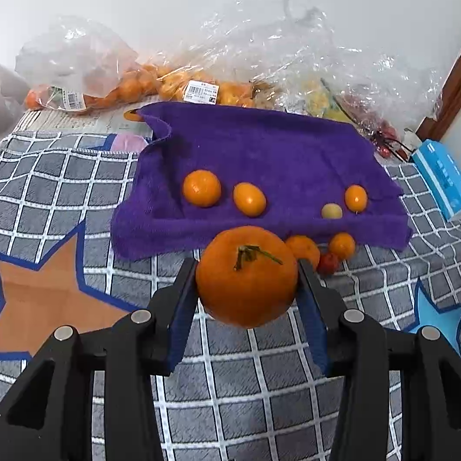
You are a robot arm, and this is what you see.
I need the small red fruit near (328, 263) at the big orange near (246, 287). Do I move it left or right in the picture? left
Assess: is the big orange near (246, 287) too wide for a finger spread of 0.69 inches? yep
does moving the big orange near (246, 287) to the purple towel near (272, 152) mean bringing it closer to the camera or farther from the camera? farther
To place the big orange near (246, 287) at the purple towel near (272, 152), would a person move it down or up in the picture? up
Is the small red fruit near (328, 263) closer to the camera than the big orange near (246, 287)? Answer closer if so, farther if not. farther
